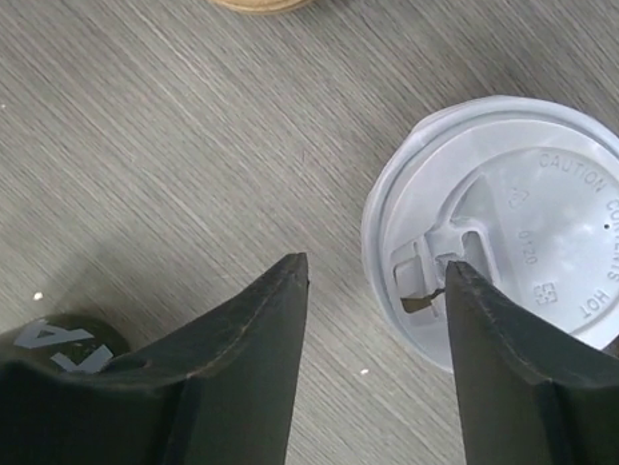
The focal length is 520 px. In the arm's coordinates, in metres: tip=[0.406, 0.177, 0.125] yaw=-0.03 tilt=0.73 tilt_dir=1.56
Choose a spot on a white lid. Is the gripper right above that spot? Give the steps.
White lid: pixel (519, 189)
Where the gripper would land: (374, 265)
Gap right in the image ≈ 0.041 m
Gap up in the image ≈ 0.024 m
Image right, in the arm's axes = (cos(yaw), sin(yaw)) = (cos(-0.03), sin(-0.03)) = (1.000, -0.030)
Image up, in the arm's axes = (-sin(yaw), cos(yaw)) = (0.030, 1.000)
Move = gap right · image right + gap up · image up = 0.041 · (1.000, -0.030) + 0.024 · (0.030, 1.000) = (0.042, 0.023) m
Target = tip + move = (0.406, 0.177) + (0.042, 0.023) = (0.448, 0.200) m
Length of the move = √(0.042² + 0.023²) = 0.048 m
Lined up (within 0.02 m)? 0.048 ≥ 0.02, so no
